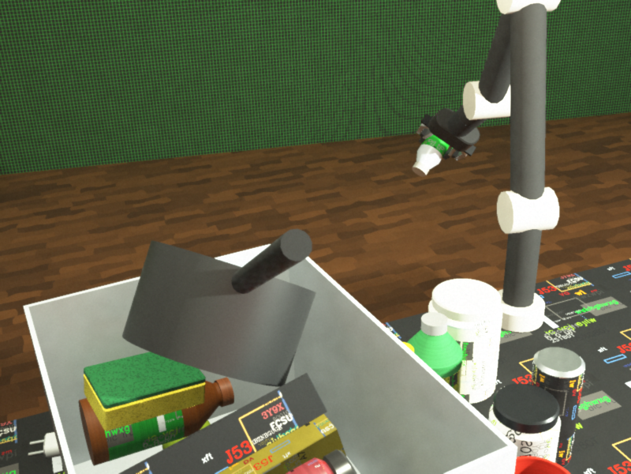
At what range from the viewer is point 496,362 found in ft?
2.967

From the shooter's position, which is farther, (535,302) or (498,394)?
(535,302)

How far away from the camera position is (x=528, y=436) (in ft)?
2.356

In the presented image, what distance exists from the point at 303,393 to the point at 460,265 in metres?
2.306

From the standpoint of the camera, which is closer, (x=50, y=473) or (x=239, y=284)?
(x=239, y=284)

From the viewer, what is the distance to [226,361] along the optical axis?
0.629 m

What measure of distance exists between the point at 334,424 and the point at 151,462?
319 mm

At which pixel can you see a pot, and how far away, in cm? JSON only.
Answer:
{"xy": [222, 310], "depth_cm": 62.8}

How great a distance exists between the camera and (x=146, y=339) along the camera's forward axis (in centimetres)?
64.0

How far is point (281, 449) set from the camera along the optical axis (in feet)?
2.214

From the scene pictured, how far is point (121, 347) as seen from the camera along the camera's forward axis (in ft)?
2.634

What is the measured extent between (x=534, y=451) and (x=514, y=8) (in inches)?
21.39

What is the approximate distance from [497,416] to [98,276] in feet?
7.715

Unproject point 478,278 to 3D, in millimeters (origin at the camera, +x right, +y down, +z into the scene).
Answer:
(619, 157, 2735)

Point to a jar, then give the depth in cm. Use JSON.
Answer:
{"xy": [472, 332], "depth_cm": 85.7}

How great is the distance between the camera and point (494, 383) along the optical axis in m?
0.922

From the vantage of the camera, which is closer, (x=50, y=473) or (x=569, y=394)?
(x=569, y=394)

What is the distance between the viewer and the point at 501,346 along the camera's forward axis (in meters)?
1.022

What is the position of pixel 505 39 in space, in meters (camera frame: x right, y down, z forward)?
(0.261, -0.271, 0.992)

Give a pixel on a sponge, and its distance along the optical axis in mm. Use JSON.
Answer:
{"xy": [141, 389], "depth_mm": 689}
